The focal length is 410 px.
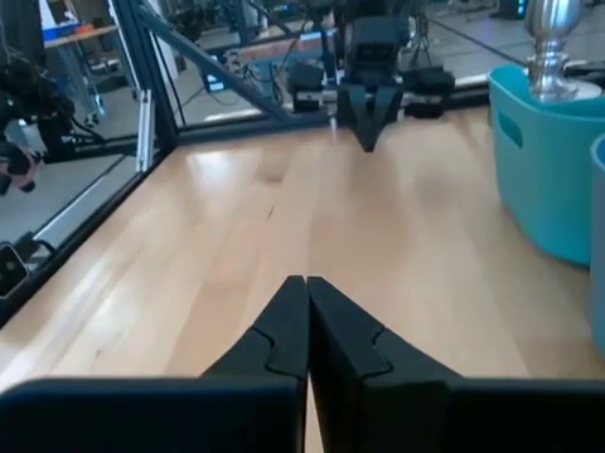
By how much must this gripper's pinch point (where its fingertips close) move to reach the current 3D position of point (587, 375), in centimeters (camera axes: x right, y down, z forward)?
(15.7, 6.5, 13.0)

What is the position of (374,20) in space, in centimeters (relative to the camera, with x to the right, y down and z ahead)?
(7.8, -22.4, 45.1)

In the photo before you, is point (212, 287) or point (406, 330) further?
point (212, 287)

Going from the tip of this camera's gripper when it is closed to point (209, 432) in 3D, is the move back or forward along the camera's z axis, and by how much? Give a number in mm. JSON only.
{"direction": "back", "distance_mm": 76}

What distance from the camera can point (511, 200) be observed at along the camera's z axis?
14.73 inches

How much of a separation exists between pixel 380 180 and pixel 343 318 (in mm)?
420

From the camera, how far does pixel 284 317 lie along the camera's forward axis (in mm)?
79

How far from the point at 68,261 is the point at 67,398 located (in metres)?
0.473

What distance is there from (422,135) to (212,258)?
35.2 cm

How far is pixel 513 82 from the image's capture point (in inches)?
15.28

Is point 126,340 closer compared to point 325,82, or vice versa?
point 126,340

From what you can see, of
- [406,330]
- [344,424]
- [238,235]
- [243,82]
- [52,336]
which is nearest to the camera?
[344,424]

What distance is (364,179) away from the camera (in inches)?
19.50

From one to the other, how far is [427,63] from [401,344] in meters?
0.491

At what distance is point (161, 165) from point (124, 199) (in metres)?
0.102

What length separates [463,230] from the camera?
14.84 inches

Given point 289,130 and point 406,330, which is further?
point 289,130

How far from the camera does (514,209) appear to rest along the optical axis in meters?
0.367

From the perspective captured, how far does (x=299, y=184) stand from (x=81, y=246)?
0.889 feet

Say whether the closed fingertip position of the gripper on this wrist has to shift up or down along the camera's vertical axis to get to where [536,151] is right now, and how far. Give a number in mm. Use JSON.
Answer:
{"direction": "up", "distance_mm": 69}

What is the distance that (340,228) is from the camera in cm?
40.9

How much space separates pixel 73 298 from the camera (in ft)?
1.220

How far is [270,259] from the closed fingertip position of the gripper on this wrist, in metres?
0.273

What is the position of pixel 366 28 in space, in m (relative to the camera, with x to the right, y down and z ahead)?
(0.068, -0.216, 0.449)

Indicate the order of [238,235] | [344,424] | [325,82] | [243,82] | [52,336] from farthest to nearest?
[243,82], [325,82], [238,235], [52,336], [344,424]

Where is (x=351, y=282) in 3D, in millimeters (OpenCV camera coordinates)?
(38, 45, 336)

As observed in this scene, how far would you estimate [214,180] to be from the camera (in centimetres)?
56.4
